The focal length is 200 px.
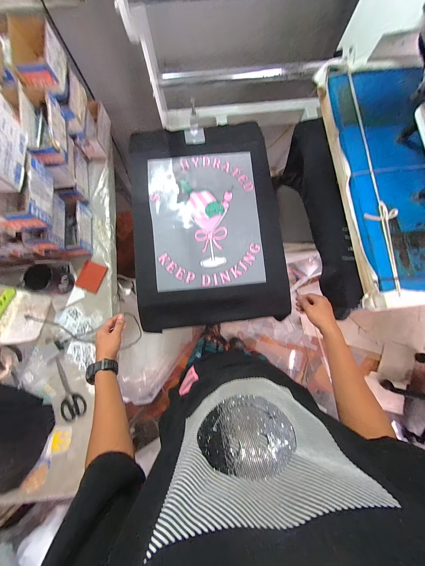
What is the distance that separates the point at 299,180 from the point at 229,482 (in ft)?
2.534

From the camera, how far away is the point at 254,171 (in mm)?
586

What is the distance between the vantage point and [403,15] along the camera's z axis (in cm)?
42.9

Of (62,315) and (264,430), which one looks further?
(62,315)

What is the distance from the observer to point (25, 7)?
0.537 metres

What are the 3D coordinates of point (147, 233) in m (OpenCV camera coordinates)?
(-0.176, -0.136, 0.550)

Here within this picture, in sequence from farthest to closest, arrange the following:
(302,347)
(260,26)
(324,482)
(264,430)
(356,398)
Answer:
(302,347)
(260,26)
(356,398)
(264,430)
(324,482)

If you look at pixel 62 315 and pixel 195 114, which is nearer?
pixel 62 315

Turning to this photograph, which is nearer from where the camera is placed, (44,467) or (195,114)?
(44,467)

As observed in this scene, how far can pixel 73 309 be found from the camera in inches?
25.58

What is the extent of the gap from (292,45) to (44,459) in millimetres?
1485

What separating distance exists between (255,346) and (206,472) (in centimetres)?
118.7

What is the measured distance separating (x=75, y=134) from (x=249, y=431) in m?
0.915

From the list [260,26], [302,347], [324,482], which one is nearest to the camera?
[324,482]

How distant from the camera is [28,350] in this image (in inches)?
24.44

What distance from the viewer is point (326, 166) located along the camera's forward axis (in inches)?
21.76

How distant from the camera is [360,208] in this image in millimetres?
445

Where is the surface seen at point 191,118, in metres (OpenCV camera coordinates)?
(-0.080, -0.614, 0.755)

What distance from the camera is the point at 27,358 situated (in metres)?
0.622

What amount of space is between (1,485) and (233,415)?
850 mm

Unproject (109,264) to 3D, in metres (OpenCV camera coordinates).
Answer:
(-0.345, -0.064, 0.677)

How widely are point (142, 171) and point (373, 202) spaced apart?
590 millimetres

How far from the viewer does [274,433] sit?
0.263 meters
